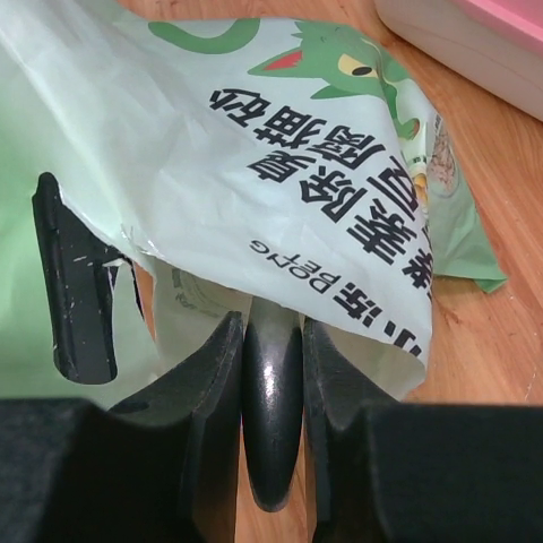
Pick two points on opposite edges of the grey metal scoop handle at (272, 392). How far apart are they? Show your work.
Physical span ≈ 5.7 cm
Opposite edges: (272, 302), (272, 511)
Apparent span = 511 - 302 = 209 px
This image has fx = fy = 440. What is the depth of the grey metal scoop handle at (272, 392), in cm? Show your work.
Distance = focal length · physical span / apparent span = 440 · 5.7 / 209 = 12.0 cm
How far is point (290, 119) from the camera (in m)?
0.208
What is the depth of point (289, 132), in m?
0.202
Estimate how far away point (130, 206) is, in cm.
14.4
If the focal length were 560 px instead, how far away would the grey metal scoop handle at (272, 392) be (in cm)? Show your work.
Distance = focal length · physical span / apparent span = 560 · 5.7 / 209 = 15.3 cm
